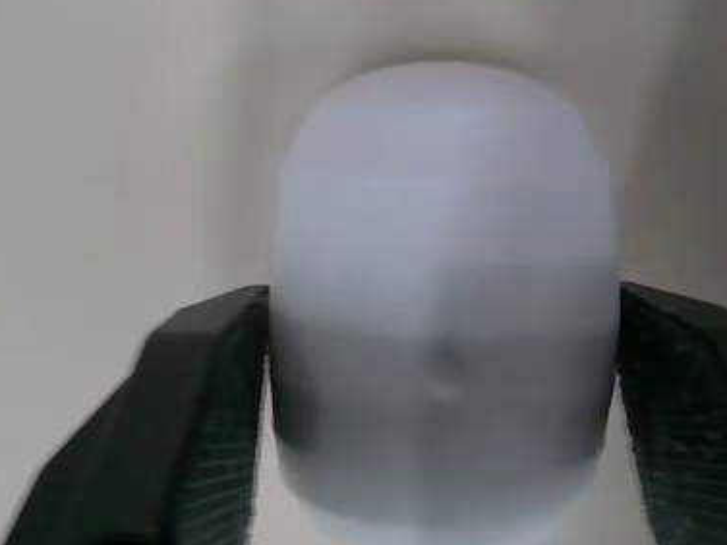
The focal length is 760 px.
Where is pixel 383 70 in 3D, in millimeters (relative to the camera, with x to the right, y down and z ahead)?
(3, -26, 98)

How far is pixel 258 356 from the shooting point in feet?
0.290

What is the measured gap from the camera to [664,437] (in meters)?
0.082

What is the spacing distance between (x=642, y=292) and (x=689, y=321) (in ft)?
0.043

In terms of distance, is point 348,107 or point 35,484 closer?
point 35,484

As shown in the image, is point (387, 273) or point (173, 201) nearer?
point (387, 273)

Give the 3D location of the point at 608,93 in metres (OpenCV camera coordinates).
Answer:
(0.032, -0.023, 0.097)

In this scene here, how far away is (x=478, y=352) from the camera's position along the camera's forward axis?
8.2cm

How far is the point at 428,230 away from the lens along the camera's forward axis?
0.081m

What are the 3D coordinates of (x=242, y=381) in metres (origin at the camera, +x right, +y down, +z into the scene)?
(-0.013, 0.012, 0.081)

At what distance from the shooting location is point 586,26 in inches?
3.84

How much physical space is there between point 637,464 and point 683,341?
0.066 ft

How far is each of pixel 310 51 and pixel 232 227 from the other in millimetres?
27

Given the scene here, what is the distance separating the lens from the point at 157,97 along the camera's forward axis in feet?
0.359

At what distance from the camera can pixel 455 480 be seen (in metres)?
0.084

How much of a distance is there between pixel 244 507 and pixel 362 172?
38 millimetres

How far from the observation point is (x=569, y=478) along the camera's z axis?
87mm

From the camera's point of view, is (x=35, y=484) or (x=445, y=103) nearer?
(x=35, y=484)

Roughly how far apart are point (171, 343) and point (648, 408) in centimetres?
5.3

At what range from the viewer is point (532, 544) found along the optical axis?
8.8 centimetres

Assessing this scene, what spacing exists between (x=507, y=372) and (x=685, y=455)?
2.0cm
